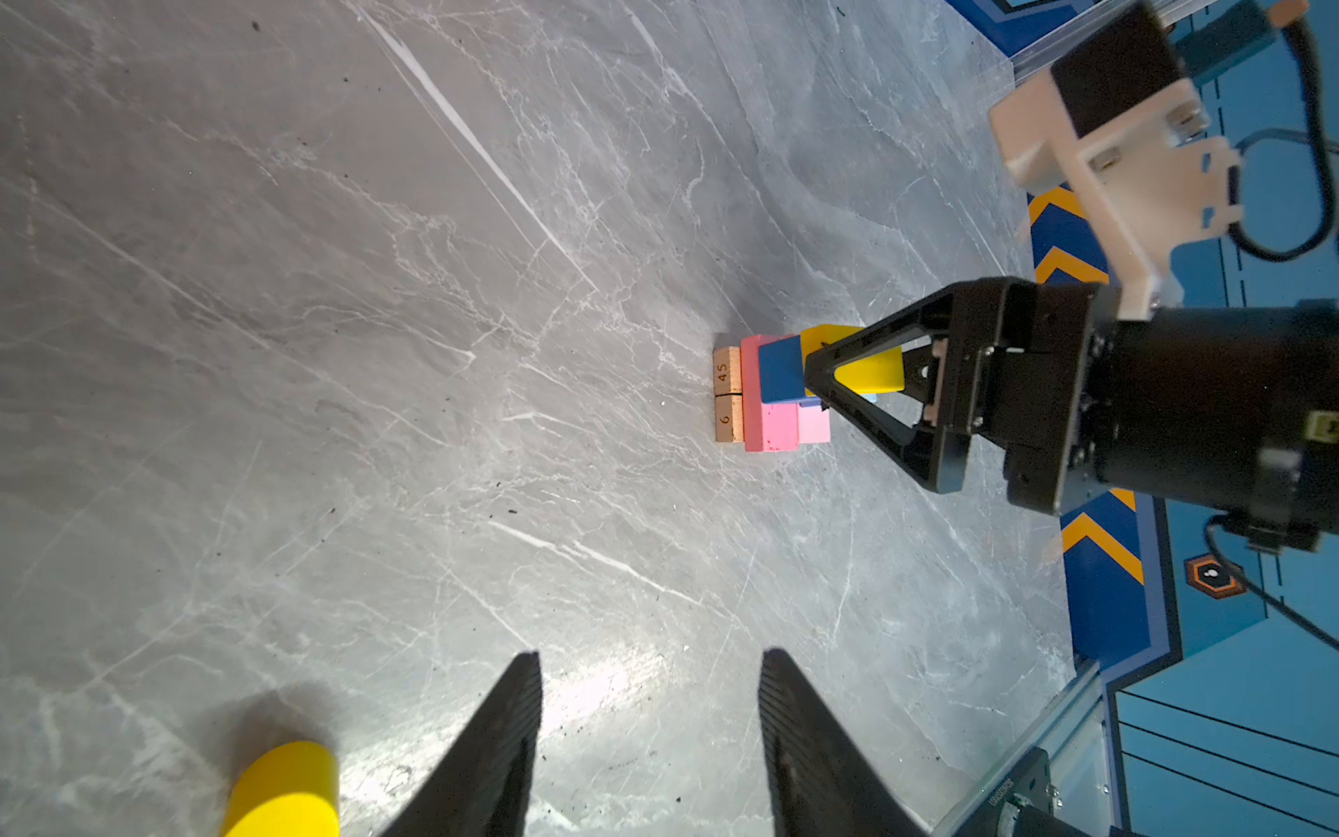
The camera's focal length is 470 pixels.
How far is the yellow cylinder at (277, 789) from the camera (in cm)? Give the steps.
Physical span ~ 3.0 cm
Opposite edges: (233, 789), (337, 789)
Apparent span = 337 - 233 = 104 px
Depth = focal length * physical span / apparent span = 470 * 3.0 / 104 = 13.6 cm
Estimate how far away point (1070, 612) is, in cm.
62.5
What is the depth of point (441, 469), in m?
0.190
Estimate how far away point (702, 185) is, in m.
0.280
